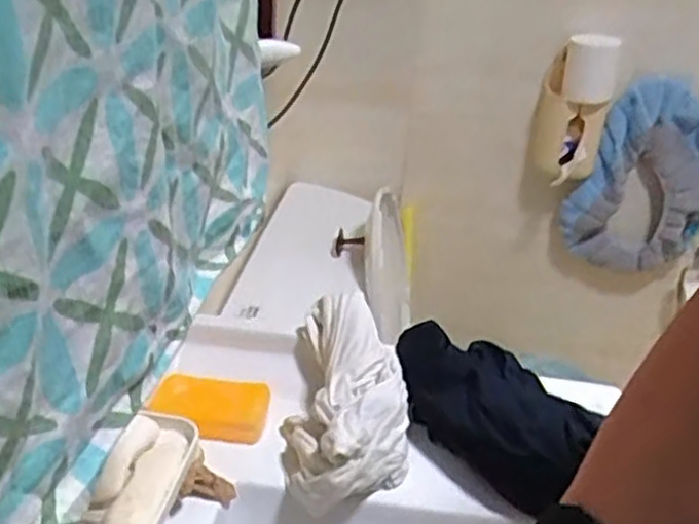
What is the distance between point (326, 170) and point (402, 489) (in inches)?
31.30

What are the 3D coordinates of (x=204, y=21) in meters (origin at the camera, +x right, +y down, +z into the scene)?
(-0.055, -0.091, 0.282)

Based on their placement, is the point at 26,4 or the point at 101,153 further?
the point at 101,153

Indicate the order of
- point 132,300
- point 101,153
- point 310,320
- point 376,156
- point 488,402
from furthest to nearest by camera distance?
point 376,156 > point 310,320 > point 488,402 > point 132,300 > point 101,153

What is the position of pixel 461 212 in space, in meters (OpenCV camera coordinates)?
(0.232, -0.104, 1.557)

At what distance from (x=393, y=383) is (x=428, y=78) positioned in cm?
85.0

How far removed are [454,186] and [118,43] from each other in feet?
4.373

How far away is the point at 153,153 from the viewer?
25.5 centimetres

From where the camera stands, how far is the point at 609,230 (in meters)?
1.518

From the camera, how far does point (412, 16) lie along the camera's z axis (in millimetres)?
1244

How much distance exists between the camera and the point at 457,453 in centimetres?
64.8

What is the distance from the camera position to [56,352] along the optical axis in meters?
0.218

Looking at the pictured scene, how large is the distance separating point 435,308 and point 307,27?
91.9cm

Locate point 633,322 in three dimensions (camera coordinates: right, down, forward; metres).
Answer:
(0.641, 0.136, 1.686)

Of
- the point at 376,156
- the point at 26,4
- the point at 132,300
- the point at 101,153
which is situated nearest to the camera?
the point at 26,4

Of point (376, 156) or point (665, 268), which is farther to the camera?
point (665, 268)

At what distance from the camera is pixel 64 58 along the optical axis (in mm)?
197

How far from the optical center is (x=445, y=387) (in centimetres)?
65.9

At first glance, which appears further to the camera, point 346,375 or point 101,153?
point 346,375

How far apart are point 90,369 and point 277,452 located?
0.459 meters

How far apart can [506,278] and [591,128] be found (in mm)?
408

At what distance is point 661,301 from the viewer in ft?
5.463

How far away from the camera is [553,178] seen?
1.400 m
